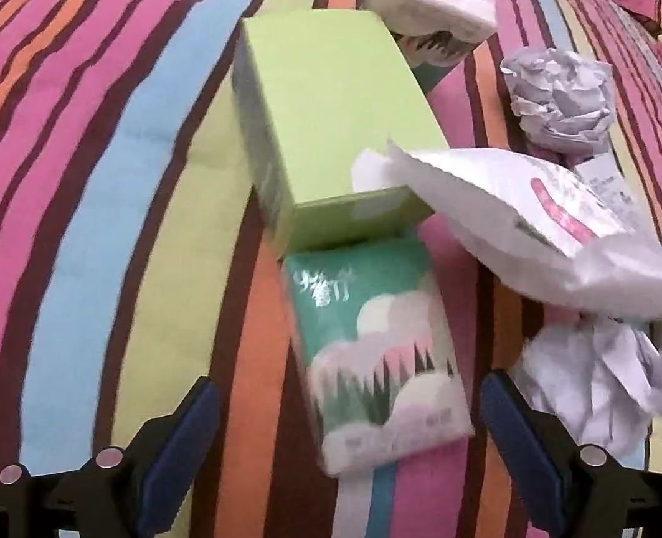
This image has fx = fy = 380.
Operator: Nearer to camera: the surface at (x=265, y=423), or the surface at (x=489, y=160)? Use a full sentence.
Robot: Between the surface at (x=265, y=423) and the surface at (x=489, y=160), the one closer to the camera is the surface at (x=489, y=160).
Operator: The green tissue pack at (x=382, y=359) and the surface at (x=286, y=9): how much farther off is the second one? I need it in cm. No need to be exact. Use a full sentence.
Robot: How much farther the surface at (x=286, y=9) is than the green tissue pack at (x=382, y=359) from the camera: 8 centimeters.
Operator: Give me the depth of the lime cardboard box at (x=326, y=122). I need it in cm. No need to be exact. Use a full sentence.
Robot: As far as I can tell, the lime cardboard box at (x=326, y=122) is 10 centimeters from the camera.
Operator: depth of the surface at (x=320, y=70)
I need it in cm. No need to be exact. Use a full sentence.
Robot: As far as I can tell, the surface at (x=320, y=70) is 11 centimeters from the camera.
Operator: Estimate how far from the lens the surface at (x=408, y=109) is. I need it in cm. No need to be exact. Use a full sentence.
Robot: The surface at (x=408, y=109) has a depth from the camera of 11 centimeters.
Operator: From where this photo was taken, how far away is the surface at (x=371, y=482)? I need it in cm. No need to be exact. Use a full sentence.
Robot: The distance from the camera to the surface at (x=371, y=482) is 12 centimeters.
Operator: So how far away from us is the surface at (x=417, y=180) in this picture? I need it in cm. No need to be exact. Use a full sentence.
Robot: The camera is separated from the surface at (x=417, y=180) by 10 centimeters.
